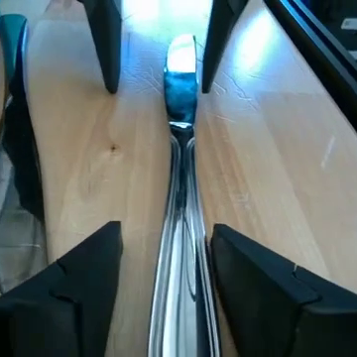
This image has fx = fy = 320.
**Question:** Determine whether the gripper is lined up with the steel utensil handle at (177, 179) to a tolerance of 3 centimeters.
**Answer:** Yes

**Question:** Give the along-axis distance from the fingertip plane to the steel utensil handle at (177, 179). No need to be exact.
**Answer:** 1 inch

